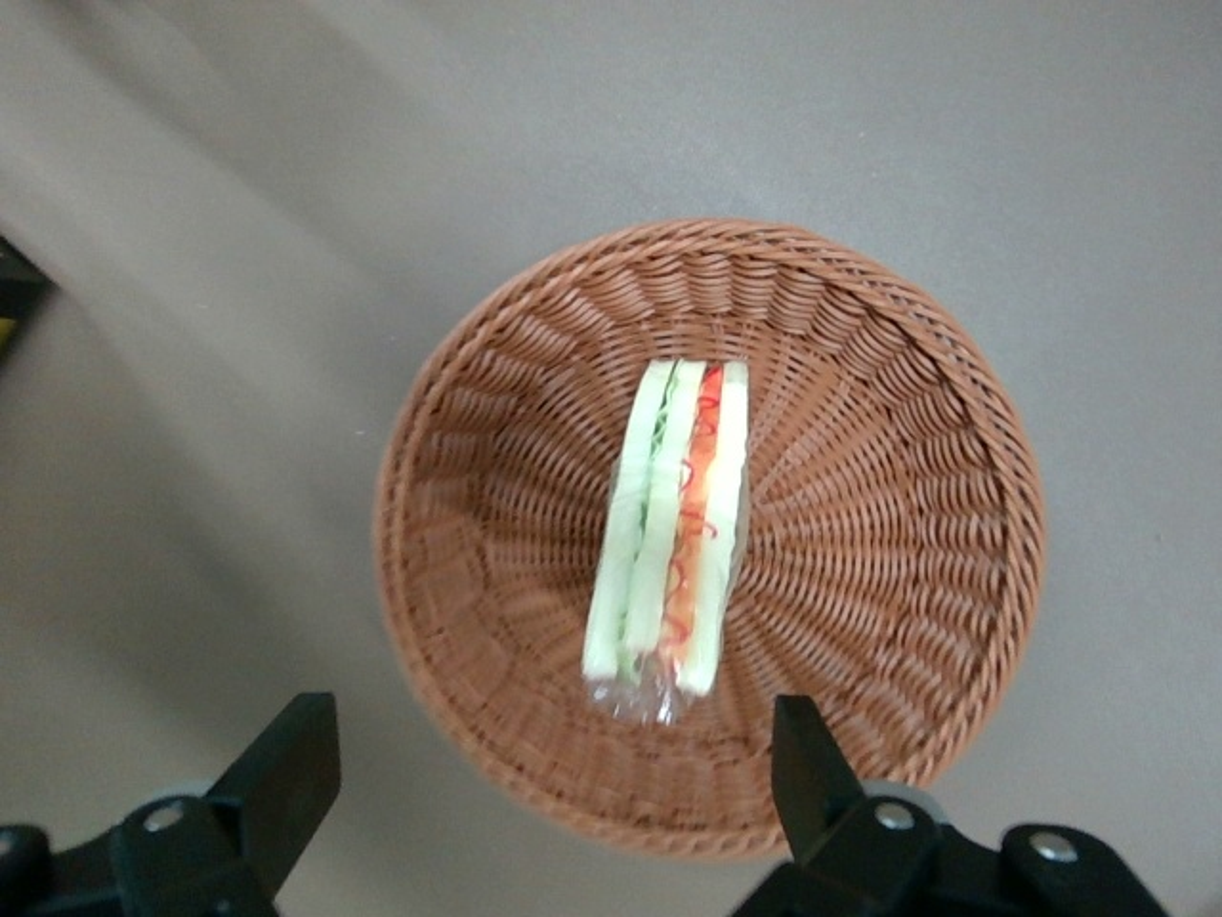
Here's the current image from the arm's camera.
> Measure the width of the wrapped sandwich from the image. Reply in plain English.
Close to 5.1 cm.
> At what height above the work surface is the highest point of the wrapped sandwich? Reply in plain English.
It reaches 13.2 cm.
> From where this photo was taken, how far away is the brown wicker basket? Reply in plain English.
35.9 cm or so.
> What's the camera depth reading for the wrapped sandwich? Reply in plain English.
Estimated at 28.0 cm.
